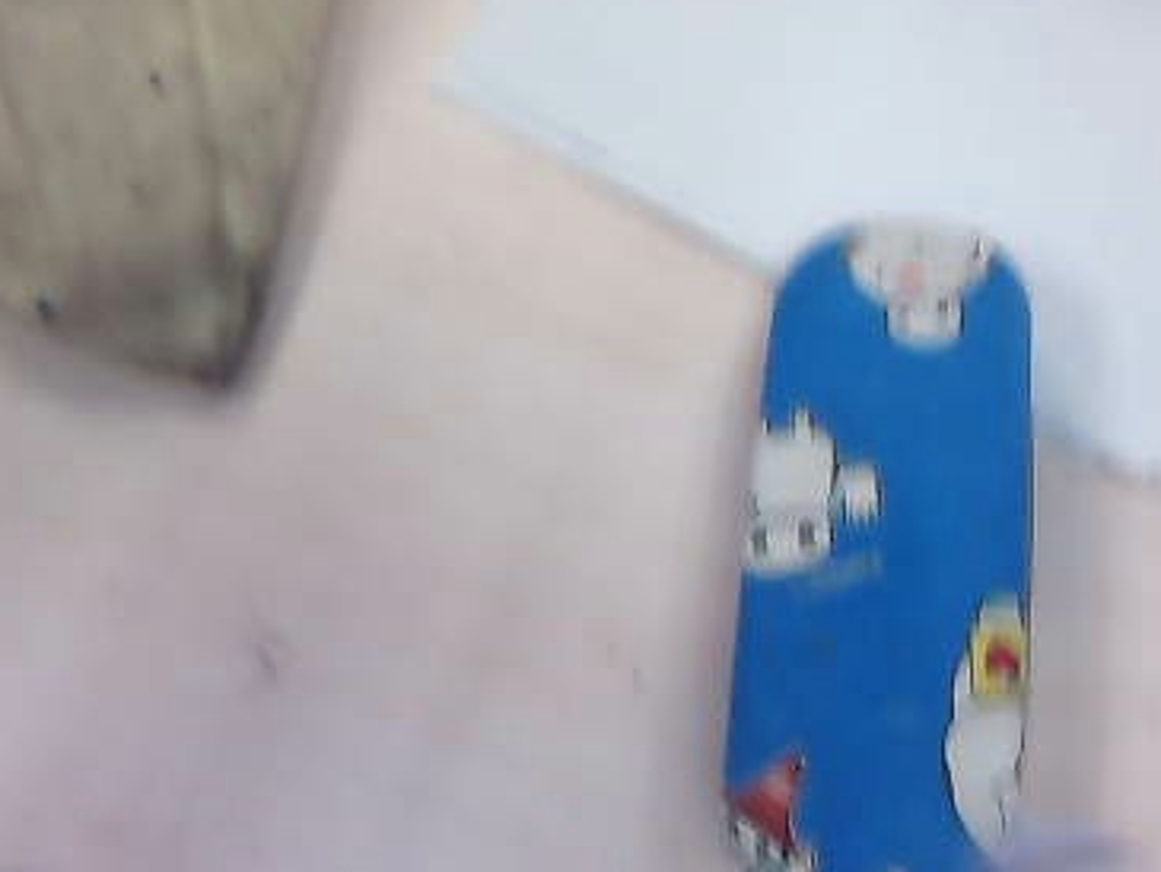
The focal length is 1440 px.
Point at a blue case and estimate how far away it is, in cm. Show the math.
Location: (882, 590)
Endpoints: (741, 578), (1027, 604)
Size in pixels = sqrt((1027 - 741)^2 + (604 - 578)^2) = 287 px
Real size: about 5.9 cm
Depth = focal length * real size / size in pixels = 1440 * 5.9 / 287 = 29.6 cm
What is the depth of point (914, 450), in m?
0.312
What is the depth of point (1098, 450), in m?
0.339
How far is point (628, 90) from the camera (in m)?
0.405
